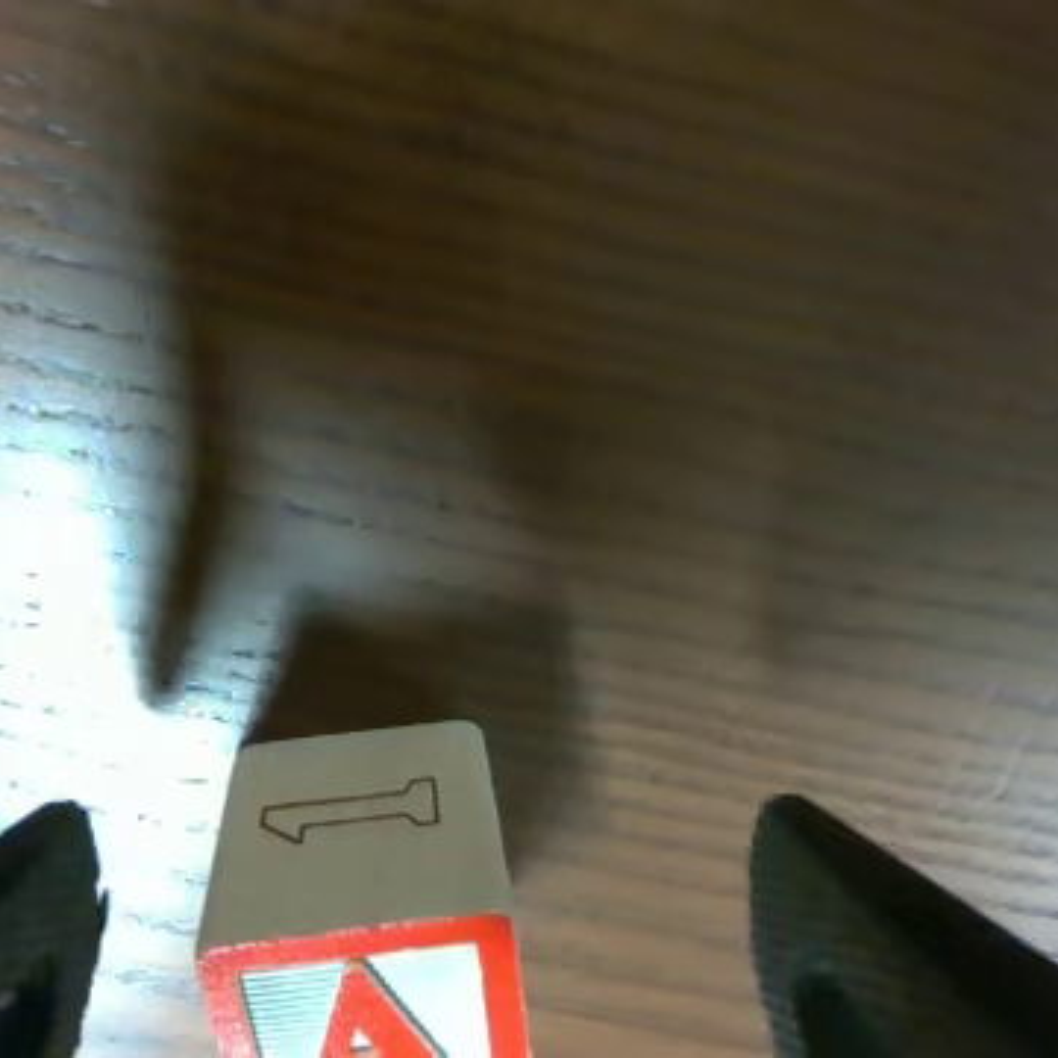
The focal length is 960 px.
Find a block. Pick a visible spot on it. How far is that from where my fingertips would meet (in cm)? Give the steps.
Where the fingertips would meet: at (409, 875), depth ≈ 9.5 cm
Block: at (357, 941), depth ≈ 8.6 cm
Forward = object depth − fingertip depth = 8.6 − 9.5 = -0.9 cm
Right of the fingertips ≈ -0.5 cm
Down from the fingertips ≈ 0.3 cm
Straight-line distance = √(forward² + right² + down²) = √((-0.9)² + (-0.5)² + 0.3²) = 1.1 cm
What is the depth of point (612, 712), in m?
0.112
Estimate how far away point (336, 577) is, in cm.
10.4
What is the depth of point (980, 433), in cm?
10.0
